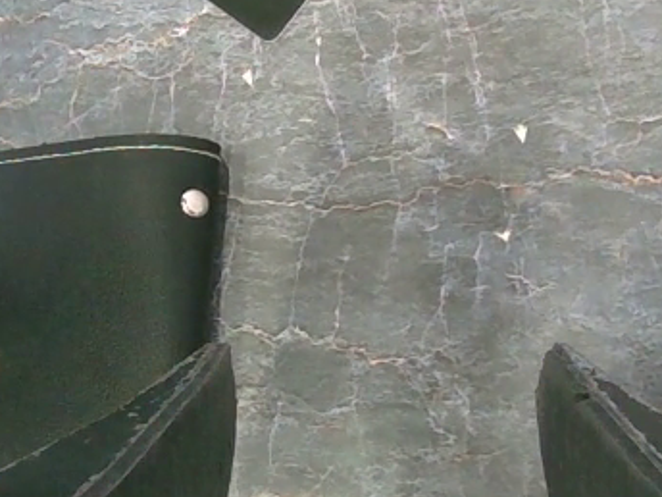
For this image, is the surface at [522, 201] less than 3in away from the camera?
no
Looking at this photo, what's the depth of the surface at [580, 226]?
7.0in
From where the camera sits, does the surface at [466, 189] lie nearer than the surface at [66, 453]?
no
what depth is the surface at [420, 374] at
7.3in
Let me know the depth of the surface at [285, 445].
7.5in
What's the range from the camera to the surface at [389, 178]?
7.7in
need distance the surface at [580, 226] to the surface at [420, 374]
1.9in
